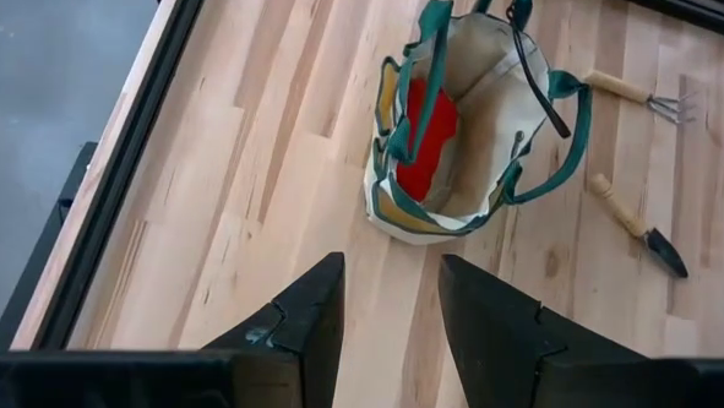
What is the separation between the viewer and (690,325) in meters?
0.480

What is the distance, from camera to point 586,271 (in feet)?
1.551

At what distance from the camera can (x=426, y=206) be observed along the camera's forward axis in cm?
44.9

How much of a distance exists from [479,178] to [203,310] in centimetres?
30.7

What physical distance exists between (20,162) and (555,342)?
155.8cm

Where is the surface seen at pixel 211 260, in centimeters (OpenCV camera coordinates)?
(-15.3, 5.8, 40.2)

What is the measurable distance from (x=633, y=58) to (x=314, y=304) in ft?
2.176

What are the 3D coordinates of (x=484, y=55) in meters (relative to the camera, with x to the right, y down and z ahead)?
(0.119, -0.144, 0.388)

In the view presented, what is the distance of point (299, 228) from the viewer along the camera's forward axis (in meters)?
0.425

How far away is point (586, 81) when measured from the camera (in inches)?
20.85

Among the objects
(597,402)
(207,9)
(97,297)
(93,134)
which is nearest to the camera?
(597,402)

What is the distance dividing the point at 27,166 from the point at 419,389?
53.62 inches

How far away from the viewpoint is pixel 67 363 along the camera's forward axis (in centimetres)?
3.4

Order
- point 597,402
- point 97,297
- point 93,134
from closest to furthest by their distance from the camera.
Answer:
1. point 597,402
2. point 97,297
3. point 93,134

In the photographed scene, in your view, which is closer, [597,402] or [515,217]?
[597,402]

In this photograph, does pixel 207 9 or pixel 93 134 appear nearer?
pixel 207 9

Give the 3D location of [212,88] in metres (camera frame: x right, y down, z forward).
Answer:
(-0.166, -0.128, 0.441)

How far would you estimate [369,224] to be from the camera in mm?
439

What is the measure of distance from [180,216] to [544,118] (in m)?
0.358

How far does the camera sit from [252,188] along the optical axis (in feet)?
1.395

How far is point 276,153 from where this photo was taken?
0.438 m

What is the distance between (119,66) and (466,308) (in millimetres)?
1530

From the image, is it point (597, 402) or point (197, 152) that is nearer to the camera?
point (597, 402)
